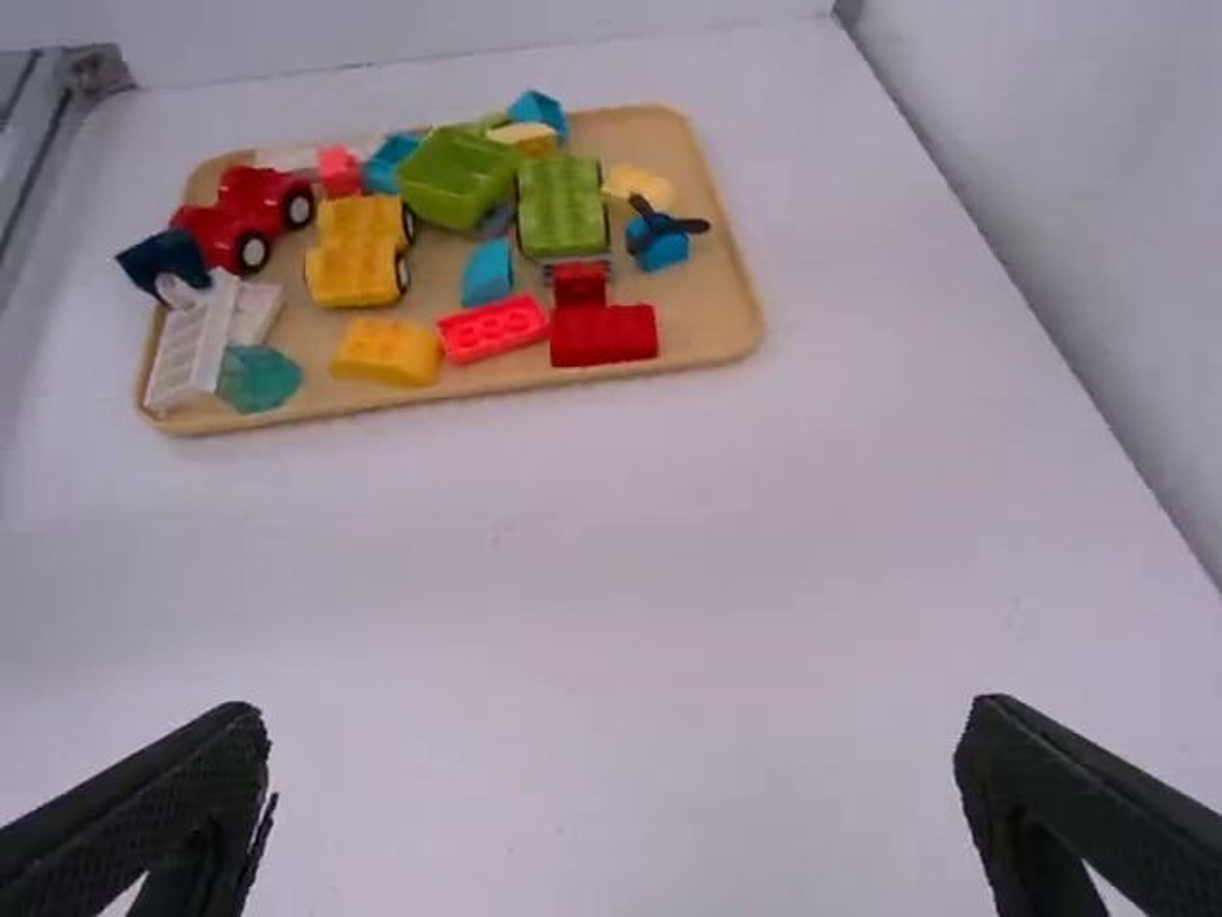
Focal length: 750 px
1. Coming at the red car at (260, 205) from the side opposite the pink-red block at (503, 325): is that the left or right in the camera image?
left
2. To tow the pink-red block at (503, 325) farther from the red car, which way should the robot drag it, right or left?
right
